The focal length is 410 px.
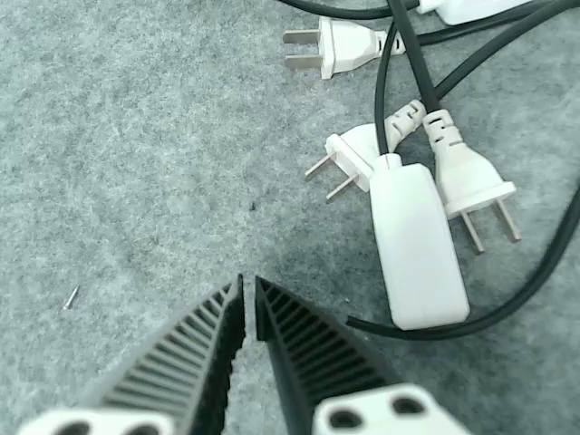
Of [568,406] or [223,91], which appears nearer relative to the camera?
[568,406]

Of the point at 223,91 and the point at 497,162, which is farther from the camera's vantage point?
the point at 223,91

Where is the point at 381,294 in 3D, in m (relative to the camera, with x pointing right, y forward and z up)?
(0.033, 0.146, -0.028)

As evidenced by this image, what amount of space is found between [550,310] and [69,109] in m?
0.21

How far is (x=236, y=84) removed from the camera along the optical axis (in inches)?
7.11

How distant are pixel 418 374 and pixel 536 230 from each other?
0.210ft

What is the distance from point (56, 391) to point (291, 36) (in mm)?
174

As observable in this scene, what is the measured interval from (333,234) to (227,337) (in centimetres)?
6.7

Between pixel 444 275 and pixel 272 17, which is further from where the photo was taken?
pixel 272 17

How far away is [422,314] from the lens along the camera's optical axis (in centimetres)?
11.4

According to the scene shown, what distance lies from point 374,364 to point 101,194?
142 millimetres

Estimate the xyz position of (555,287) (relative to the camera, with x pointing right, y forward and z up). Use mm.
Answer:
(88, 136, -23)

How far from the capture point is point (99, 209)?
0.18m

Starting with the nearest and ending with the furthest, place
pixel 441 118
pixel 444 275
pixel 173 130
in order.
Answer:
pixel 444 275
pixel 441 118
pixel 173 130

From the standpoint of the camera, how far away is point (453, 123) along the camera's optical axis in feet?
0.48

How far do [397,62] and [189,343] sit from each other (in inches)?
5.37

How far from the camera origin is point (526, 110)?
153mm

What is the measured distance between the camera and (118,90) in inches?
7.58

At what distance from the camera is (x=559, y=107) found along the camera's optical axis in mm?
151

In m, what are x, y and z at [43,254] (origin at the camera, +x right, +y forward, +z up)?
(-0.106, 0.177, -0.016)

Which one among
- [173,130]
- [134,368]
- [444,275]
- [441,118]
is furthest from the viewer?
[173,130]

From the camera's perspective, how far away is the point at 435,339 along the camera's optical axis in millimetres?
136

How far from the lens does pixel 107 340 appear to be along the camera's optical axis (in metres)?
0.16
